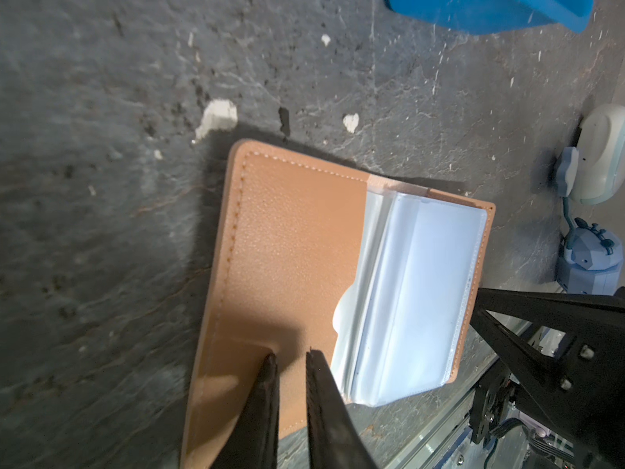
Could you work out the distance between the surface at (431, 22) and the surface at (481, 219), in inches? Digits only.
3.7

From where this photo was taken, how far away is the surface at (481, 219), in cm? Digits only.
14.9

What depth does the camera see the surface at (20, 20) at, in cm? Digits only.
4.2

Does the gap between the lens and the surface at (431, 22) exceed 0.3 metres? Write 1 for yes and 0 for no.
0

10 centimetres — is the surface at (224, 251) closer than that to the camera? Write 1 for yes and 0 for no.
1

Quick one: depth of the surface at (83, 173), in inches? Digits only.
2.1

